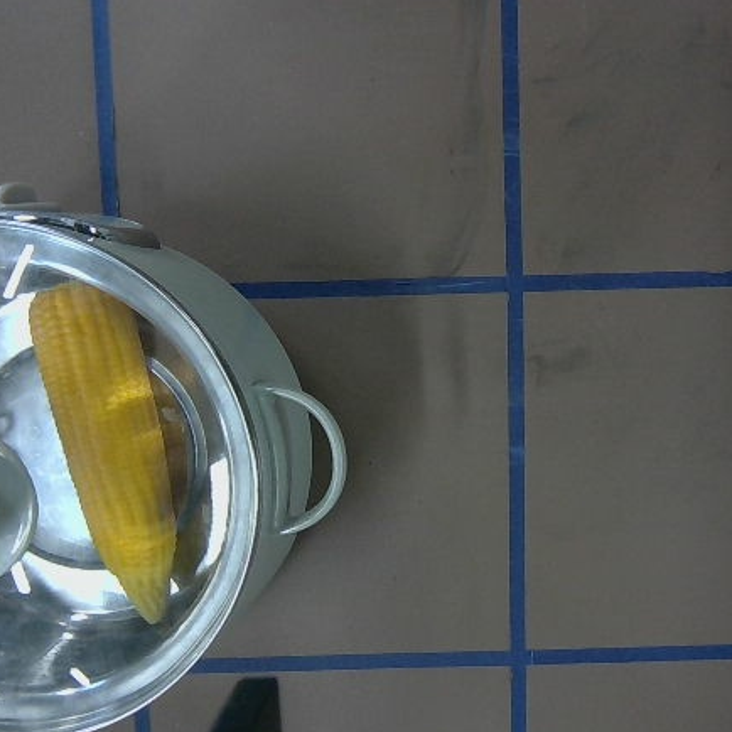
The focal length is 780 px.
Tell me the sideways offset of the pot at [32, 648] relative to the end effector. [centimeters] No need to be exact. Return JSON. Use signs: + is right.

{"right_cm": -23}

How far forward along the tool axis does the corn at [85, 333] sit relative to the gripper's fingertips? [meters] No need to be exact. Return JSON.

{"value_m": 0.23}

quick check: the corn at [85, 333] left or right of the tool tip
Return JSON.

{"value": "left"}

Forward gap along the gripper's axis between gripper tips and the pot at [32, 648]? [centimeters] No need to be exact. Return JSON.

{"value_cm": 23}

